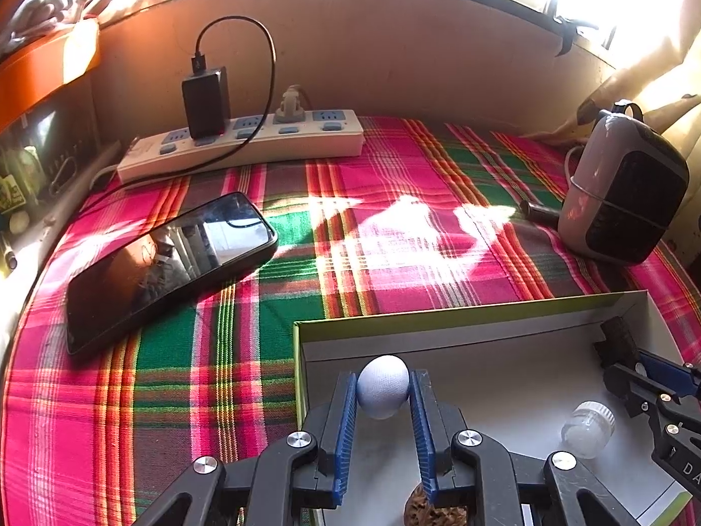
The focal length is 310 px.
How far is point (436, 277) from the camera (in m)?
0.19
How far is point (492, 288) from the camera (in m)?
0.20
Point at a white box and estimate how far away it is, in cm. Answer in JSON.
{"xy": [432, 325], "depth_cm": 14.1}
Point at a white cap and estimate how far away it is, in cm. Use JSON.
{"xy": [601, 411], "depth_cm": 12.0}
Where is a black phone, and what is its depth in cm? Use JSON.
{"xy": [165, 265], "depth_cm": 15.8}
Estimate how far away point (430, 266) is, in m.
0.20
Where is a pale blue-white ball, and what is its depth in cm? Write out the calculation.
Location: (383, 386)
Edge pixels: (383, 355), (383, 419)
Size in the image = 419 - 355 = 64 px
Actual size ≈ 2.4 cm
Depth = focal length × actual size / size in the image = 310 × 2.4 / 64 = 11.6 cm
